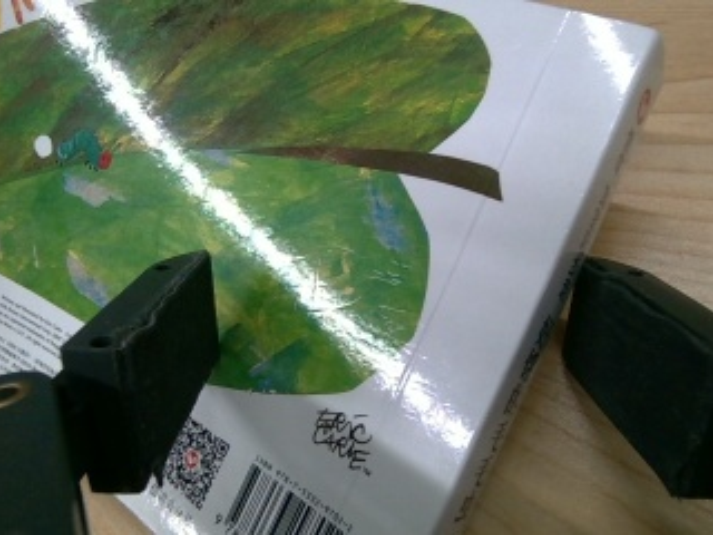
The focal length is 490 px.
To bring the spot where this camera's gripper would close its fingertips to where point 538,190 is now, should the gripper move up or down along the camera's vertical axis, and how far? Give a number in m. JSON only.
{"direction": "up", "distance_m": 0.019}

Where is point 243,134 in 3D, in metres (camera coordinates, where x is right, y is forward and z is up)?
(-0.024, 0.105, 0.029)

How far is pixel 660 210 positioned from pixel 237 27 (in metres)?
0.103

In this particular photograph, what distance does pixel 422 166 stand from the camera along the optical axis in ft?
0.277

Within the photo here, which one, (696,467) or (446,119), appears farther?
(446,119)

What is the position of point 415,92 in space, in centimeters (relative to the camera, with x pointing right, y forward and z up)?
(1.1, 8.7, 3.2)

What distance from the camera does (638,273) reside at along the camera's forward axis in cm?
8.1

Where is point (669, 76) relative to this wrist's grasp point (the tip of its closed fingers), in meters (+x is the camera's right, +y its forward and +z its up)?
(0.076, 0.017, 0.058)

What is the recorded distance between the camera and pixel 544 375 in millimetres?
104

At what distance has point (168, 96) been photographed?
0.102 meters

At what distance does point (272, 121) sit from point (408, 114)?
0.094ft

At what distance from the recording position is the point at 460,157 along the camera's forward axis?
0.271 feet

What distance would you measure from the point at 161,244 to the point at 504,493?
0.084m

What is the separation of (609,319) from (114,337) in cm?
7.3

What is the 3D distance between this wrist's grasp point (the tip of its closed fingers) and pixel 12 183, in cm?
9.7

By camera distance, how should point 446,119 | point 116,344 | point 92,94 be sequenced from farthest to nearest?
point 92,94
point 446,119
point 116,344

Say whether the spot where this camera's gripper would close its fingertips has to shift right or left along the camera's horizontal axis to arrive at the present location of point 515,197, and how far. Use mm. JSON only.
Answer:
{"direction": "right", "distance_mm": 18}

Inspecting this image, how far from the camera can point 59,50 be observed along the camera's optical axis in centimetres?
10.9

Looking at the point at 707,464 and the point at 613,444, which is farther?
the point at 613,444

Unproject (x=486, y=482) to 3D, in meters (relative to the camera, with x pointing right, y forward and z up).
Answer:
(0.026, 0.097, -0.043)

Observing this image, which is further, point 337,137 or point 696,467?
point 337,137

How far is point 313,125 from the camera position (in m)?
0.095

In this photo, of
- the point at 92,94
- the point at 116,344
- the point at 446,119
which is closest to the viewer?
the point at 116,344

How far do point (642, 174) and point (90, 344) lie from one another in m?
0.123

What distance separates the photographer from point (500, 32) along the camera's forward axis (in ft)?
0.279

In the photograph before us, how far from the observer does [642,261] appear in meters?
0.108
